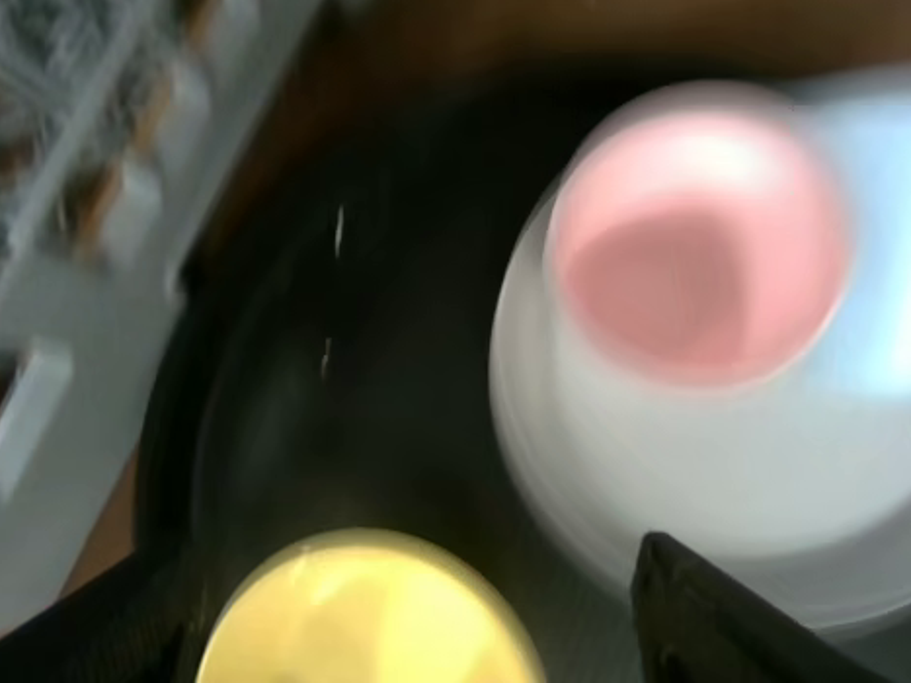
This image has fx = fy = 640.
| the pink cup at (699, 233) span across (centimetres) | 11.1 |
